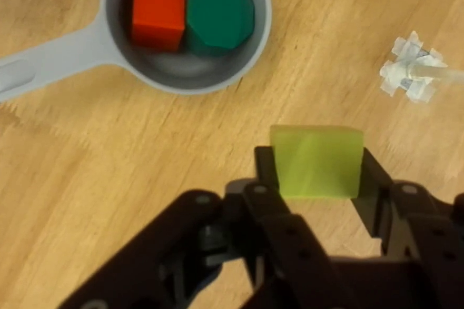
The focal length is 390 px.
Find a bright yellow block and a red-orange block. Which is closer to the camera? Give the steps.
Bright yellow block: at (317, 150), depth ≈ 15.2 cm
Red-orange block: at (158, 11), depth ≈ 20.9 cm
Compare the depths: 15.2 < 20.9
Closer: bright yellow block
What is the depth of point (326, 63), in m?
0.277
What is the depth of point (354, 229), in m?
0.301
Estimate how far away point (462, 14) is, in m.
0.290
